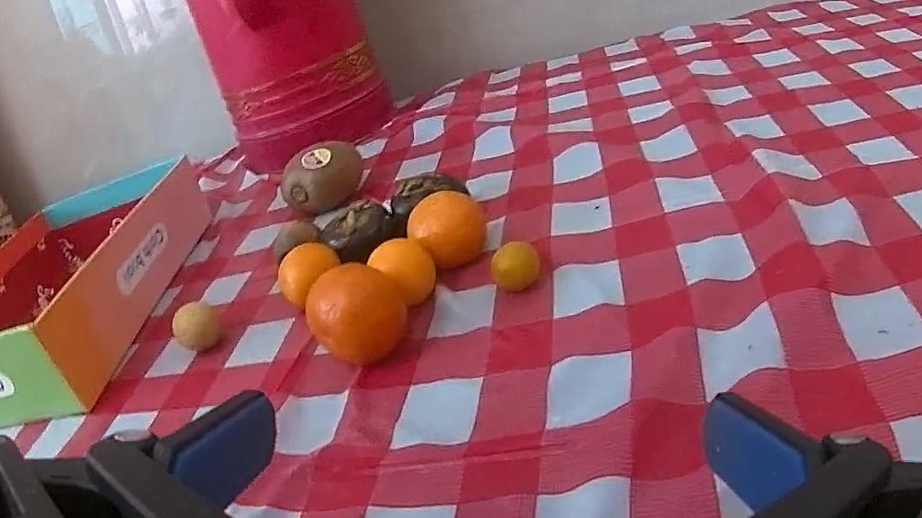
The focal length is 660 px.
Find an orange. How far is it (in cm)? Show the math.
Pixel: (357, 314)
Edges: (311, 290), (402, 336)
Span in pixels = sqrt((402 - 311)^2 + (336 - 290)^2) = 102 px
Actual span: about 4.2 cm
Distance from the camera = focal length * actual span / span in pixels = 660 * 4.2 / 102 = 27.2 cm
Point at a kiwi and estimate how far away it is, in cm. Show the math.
Pixel: (318, 181)
Edges: (283, 197), (360, 158)
Span in pixels = sqrt((360 - 283)^2 + (197 - 158)^2) = 86 px
Actual span: about 5.7 cm
Distance from the camera = focal length * actual span / span in pixels = 660 * 5.7 / 86 = 43.7 cm
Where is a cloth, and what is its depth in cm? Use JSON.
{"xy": [915, 218], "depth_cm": 23.9}
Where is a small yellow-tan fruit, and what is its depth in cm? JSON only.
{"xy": [194, 322], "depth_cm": 30.7}
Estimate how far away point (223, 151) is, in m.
0.708
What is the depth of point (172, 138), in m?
0.708
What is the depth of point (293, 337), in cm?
30.6
